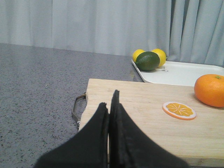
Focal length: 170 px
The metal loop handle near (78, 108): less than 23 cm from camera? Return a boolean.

false

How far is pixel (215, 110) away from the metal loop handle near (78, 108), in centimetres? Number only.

26.2

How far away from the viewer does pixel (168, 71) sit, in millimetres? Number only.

615

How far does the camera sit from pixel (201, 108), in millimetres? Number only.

339

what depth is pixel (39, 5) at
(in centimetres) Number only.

68.8

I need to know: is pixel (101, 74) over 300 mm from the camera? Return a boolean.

true

